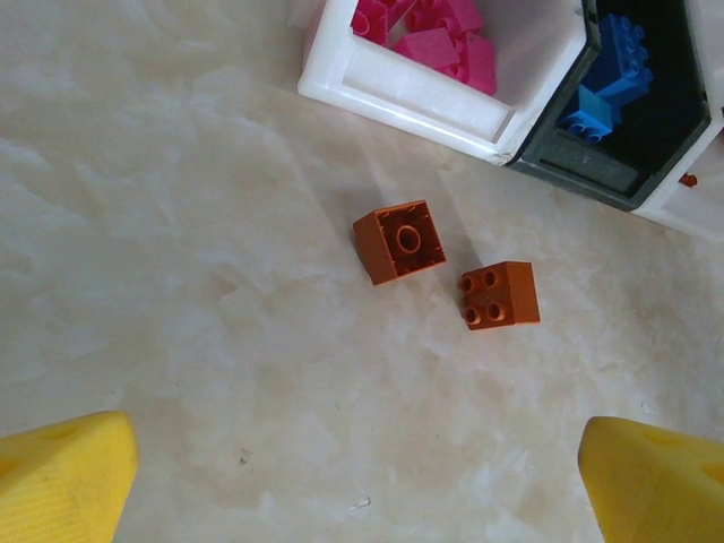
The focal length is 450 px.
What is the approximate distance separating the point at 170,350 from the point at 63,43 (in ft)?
0.405

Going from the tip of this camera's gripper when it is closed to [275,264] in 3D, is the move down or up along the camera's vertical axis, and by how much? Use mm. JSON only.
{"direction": "up", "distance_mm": 39}

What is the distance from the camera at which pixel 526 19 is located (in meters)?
0.230

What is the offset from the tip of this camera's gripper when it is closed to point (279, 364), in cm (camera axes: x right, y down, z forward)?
(-3.1, 0.3, 9.0)

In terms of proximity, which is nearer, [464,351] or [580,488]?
[464,351]

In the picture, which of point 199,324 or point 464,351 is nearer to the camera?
point 199,324

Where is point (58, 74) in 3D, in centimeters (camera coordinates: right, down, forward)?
(-11.1, -7.5, 16.4)

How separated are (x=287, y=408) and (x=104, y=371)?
69mm

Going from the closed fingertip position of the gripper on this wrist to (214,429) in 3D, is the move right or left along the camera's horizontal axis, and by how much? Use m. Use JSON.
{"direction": "left", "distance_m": 0.053}

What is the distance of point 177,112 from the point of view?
0.184 meters

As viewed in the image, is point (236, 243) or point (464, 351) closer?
point (236, 243)

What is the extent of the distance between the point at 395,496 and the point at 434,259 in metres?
0.108

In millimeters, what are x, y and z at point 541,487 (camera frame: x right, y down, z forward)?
(102, 116, 241)

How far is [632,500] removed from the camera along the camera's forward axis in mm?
78

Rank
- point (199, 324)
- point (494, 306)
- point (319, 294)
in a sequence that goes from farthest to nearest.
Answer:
point (494, 306), point (319, 294), point (199, 324)

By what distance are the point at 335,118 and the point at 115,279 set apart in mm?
128

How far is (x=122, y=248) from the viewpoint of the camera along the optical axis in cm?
16.3

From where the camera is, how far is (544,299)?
27.5 centimetres

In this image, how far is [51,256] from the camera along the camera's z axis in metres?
0.151

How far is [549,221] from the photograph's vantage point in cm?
29.4

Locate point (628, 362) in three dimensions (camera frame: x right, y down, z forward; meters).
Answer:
(0.190, 0.060, 0.305)

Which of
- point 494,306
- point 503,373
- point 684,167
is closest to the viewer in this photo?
point 494,306

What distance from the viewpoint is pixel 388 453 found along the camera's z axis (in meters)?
0.199

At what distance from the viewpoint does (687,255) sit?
0.382 meters

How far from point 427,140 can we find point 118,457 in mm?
218

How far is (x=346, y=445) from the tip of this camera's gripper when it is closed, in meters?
0.104

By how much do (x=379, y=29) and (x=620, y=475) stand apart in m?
0.211
